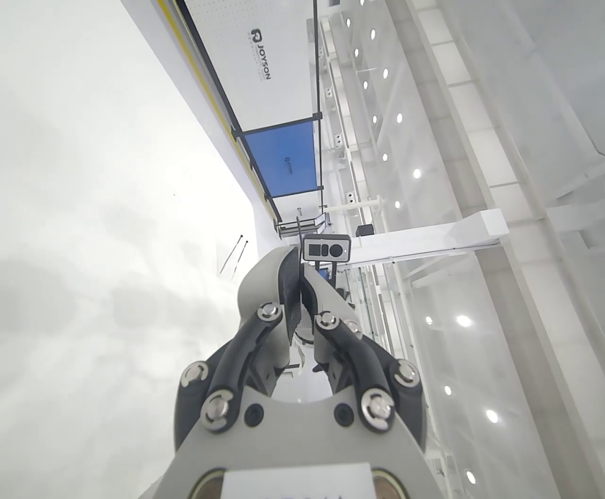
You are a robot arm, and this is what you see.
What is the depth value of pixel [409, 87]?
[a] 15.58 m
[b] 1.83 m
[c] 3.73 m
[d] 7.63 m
[c] 3.73 m
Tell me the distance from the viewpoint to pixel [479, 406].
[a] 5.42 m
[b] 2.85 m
[b] 2.85 m
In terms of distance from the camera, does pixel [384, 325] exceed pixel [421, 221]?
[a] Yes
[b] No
[a] Yes
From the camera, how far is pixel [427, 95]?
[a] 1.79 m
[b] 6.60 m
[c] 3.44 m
[c] 3.44 m
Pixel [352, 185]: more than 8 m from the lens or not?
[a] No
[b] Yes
[a] No
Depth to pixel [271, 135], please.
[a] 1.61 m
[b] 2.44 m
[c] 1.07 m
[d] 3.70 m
[b] 2.44 m
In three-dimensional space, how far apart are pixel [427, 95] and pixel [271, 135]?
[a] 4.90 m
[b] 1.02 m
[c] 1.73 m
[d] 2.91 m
[d] 2.91 m
